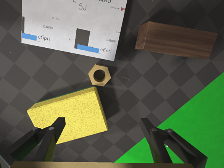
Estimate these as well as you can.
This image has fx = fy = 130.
Operator: Shift needed to aim at the nut, excluding any forward motion, in millimetres?
Robot: right 1 mm; up 30 mm
Operator: How far left/right must the TCP travel to sit in line with the sponge near (75, 113), in millimetres?
Robot: left 43 mm
Operator: How far away from the fingertips is the block near (175, 40), in millimetres?
Robot: about 144 mm
Operator: How far is the nut in front of your fingers, counting only the gripper's forward direction, in millimetres?
Robot: about 79 mm
Operator: How far is it, along the gripper's heading, from the fingertips to the sponge near (75, 113), in millimetres?
Robot: about 56 mm
